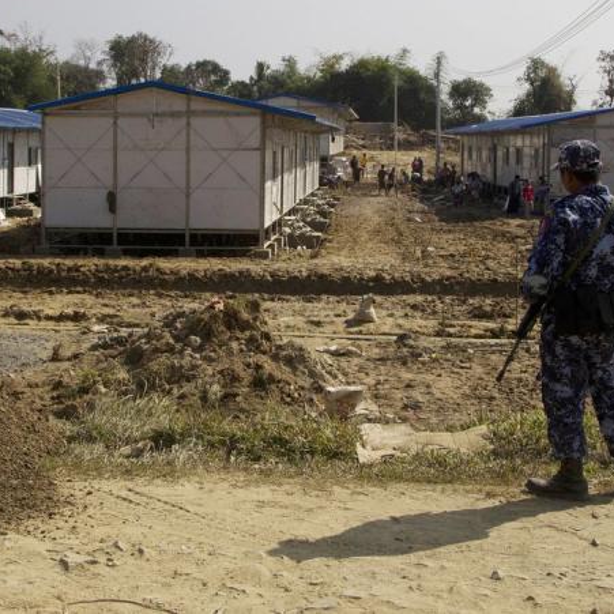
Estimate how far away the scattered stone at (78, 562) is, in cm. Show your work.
Opposite edges: (57, 561), (98, 561)
True size ≈ 18.2 cm
Size in pixels = 98 − 57 = 41 px
Focal length ≈ 1070 px
Depth = focal length × true size ÷ size in pixels = 1070 × 18.2 ÷ 41 = 475.0 cm
